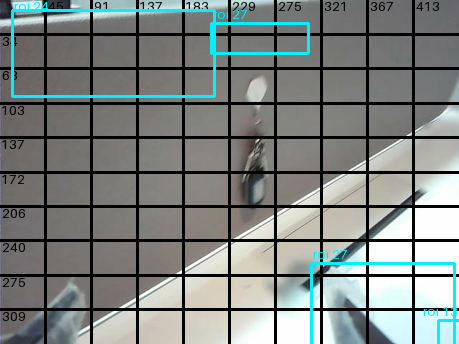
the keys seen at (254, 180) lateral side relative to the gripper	right
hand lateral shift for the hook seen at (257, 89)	right by 32 mm
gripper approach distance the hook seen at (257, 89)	325 mm
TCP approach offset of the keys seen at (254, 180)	331 mm
